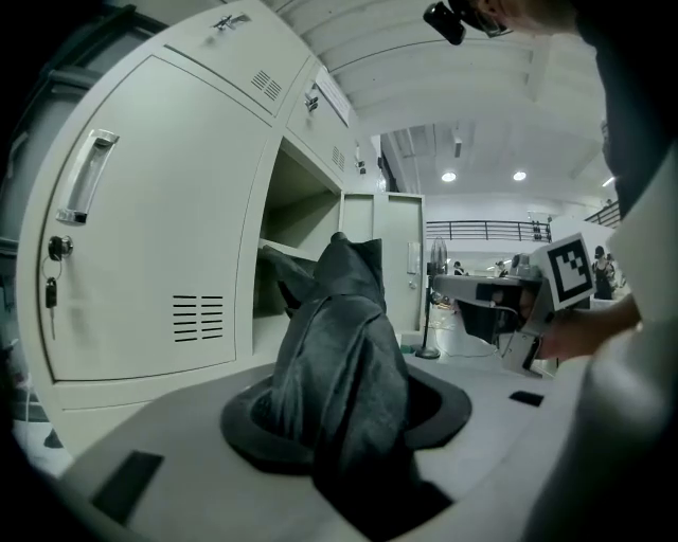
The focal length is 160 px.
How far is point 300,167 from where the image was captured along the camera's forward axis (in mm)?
354

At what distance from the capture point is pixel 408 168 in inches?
175.31

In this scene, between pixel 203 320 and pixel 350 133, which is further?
pixel 350 133

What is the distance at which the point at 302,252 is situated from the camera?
0.400 m

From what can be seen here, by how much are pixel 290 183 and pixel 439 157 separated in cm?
560.5

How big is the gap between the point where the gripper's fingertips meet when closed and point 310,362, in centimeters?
4.8

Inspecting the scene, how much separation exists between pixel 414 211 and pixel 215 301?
520mm

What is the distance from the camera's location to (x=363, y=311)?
0.087m

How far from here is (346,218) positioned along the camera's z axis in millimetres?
471

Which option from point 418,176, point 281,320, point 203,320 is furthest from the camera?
point 418,176

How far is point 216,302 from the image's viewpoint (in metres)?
0.185

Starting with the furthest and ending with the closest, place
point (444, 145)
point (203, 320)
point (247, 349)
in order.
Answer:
point (444, 145)
point (247, 349)
point (203, 320)

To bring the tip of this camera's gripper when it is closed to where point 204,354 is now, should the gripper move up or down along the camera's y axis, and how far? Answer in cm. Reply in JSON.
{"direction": "down", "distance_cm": 5.8}

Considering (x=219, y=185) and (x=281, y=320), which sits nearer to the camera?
(x=219, y=185)

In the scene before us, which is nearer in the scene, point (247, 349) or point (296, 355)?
point (296, 355)

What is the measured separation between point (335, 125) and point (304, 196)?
26.7cm

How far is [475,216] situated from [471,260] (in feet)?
5.259

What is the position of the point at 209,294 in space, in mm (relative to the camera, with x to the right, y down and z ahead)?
(-173, 29, 176)

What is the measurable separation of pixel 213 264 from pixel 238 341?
12.2cm

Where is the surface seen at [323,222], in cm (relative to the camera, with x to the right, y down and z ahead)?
(-5.5, -16.3, 50.6)

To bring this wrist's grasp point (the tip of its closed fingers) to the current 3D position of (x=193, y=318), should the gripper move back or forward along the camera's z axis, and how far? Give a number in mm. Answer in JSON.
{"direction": "forward", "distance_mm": 47}

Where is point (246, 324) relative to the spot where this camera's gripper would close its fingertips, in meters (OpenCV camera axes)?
(-0.156, 0.028, 0.114)

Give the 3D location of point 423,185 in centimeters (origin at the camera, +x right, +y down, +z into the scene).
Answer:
(308.7, -325.5, 516.8)

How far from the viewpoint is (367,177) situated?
0.641 metres

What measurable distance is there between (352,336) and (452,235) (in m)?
6.585

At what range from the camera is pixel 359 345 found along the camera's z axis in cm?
7.2

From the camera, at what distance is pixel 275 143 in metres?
0.246
